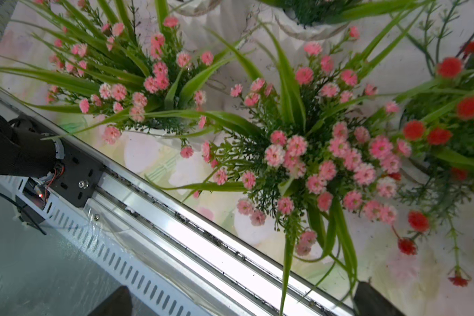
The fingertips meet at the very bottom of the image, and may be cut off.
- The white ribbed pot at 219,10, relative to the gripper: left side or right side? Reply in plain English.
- Left, I think.
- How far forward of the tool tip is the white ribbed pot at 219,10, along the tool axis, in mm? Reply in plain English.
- 242 mm or so.
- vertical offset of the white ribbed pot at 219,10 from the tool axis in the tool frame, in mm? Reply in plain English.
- Target offset 119 mm up.
